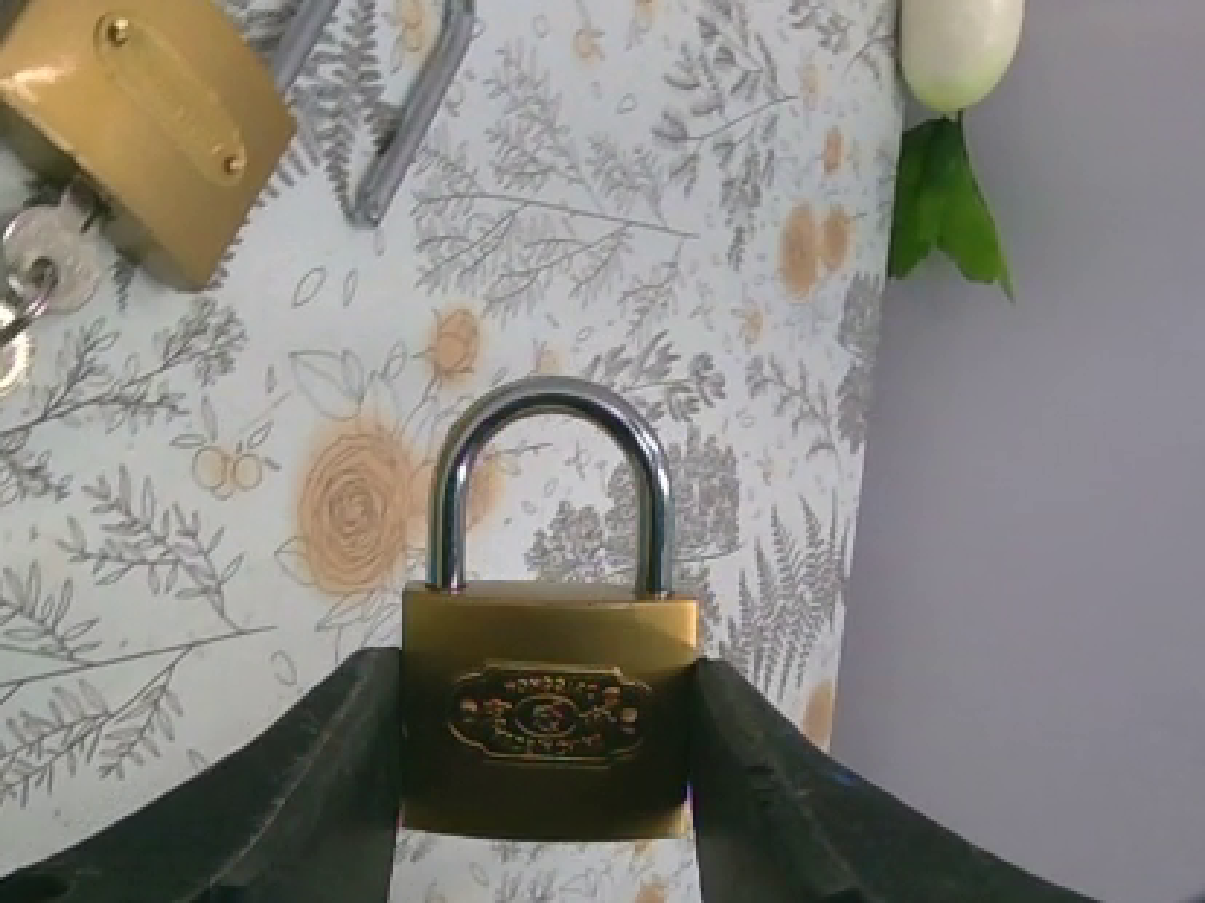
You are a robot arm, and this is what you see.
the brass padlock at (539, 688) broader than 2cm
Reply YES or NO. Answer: YES
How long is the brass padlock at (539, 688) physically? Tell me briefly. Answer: close to 5.7cm
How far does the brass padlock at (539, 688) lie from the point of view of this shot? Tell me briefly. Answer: 13.9cm, roughly.
